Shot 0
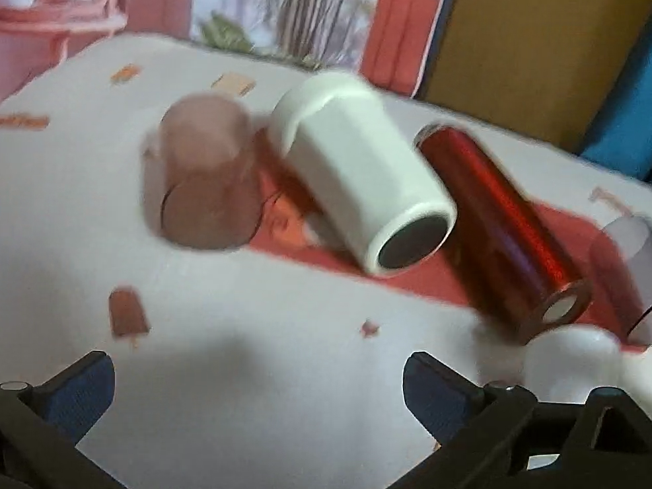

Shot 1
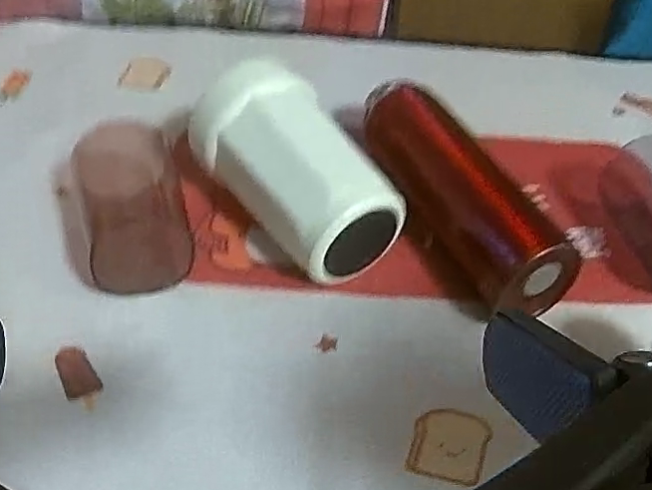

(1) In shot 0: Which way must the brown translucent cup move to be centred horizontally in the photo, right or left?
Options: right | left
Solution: right
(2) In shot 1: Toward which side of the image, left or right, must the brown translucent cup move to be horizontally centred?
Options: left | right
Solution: right
